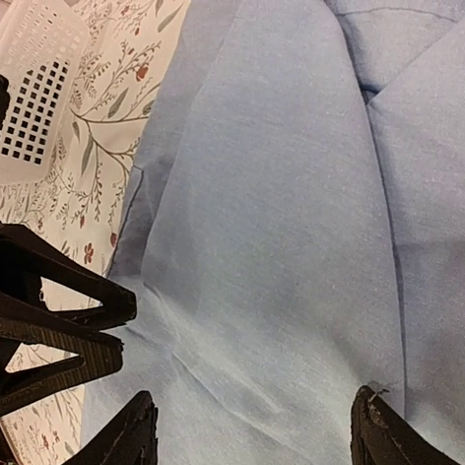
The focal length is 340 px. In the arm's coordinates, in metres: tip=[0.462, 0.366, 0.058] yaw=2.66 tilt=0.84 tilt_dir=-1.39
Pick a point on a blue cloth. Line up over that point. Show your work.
Blue cloth: at (322, 243)
Where the gripper would land: (300, 383)
Gap right in the image ≈ 0.014 m
Gap up in the image ≈ 0.051 m
Image right, in the arm's axes = (cos(yaw), sin(yaw)) = (cos(2.66), sin(2.66)) = (-0.886, 0.463)
Image up, in the arm's axes = (-sin(yaw), cos(yaw)) = (-0.463, -0.886)
Move = gap right * image right + gap up * image up = 0.014 * (-0.886, 0.463) + 0.051 * (-0.463, -0.886) = (-0.036, -0.039) m
New position = tip + move = (0.462, 0.366) + (-0.036, -0.039) = (0.426, 0.327) m
Distance to move = sqrt((-0.036)^2 + (-0.039)^2) = 0.053 m
Lined up before moving (within 0.02 m)? 0.053 >= 0.02, so no
